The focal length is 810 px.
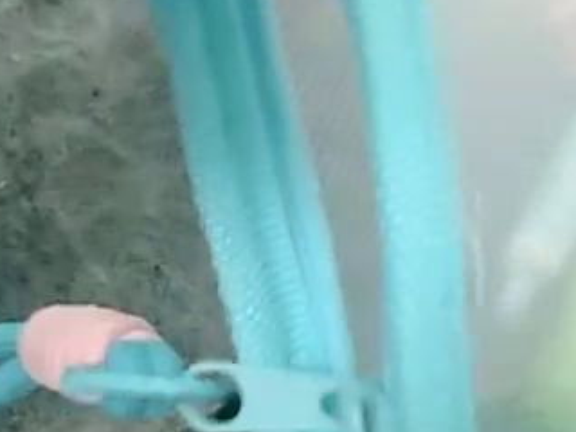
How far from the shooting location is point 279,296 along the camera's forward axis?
109 millimetres

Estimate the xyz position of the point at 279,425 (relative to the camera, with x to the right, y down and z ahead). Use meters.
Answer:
(-0.001, 0.026, 0.101)

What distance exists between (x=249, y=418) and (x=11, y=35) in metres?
0.128

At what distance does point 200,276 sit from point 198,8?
3.38 inches

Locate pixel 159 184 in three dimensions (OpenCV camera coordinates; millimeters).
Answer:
(-30, -7, 194)

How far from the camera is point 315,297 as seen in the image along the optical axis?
11.0 centimetres

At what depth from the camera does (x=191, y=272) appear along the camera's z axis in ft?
0.627

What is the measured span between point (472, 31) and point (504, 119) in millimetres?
23

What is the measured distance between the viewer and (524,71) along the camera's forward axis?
20.6 cm

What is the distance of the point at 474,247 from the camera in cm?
19.6

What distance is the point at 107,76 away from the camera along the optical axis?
0.645 feet

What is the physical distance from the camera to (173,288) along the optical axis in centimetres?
19.0

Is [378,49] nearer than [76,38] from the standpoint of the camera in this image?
Yes

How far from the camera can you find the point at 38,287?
0.184m

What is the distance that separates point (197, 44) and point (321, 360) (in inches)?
1.86

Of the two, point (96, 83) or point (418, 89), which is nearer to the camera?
point (418, 89)

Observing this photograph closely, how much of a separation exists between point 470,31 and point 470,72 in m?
0.011

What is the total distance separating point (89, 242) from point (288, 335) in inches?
3.62

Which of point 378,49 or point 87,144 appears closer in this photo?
point 378,49

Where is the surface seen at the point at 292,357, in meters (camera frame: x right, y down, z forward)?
(0.001, 0.019, 0.108)

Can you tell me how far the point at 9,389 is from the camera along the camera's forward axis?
0.174 meters
